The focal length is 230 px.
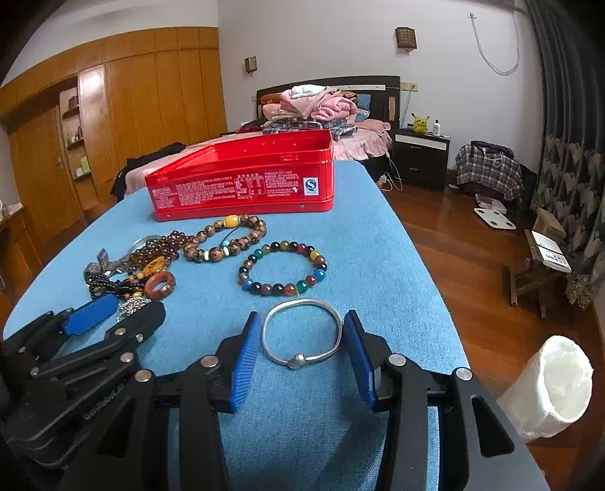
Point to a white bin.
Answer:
(548, 385)

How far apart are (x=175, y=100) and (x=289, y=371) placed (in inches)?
149.71

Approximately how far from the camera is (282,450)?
72 mm

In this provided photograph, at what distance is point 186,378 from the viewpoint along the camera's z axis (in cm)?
6.5

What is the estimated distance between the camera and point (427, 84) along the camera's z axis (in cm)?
150.1

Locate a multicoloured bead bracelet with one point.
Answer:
(281,288)

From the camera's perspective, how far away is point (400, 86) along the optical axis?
1.665 metres

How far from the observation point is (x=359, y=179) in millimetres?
353

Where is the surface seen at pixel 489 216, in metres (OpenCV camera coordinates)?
(1.368, -0.299, 1.275)

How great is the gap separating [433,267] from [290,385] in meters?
1.035

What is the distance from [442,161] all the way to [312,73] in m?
1.804

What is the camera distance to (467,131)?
152.4 cm

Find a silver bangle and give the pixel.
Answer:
(302, 328)

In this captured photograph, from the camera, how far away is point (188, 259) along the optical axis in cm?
19.5

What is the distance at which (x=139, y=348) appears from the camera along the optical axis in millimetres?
116

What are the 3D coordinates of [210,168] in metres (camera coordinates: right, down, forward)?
(-0.102, -0.099, 0.230)

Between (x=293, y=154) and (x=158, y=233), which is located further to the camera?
(x=158, y=233)

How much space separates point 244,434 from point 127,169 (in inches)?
79.77

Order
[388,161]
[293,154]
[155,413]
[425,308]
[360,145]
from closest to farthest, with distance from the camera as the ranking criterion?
[155,413]
[425,308]
[293,154]
[360,145]
[388,161]

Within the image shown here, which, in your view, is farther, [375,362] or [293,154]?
[293,154]
